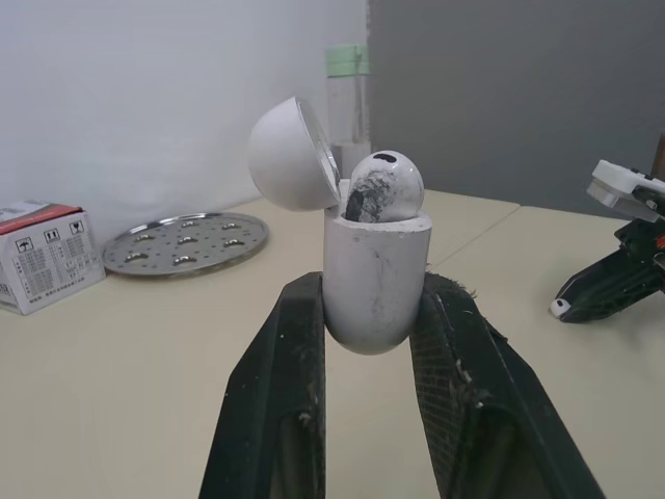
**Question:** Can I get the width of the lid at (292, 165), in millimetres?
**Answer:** 16 millimetres

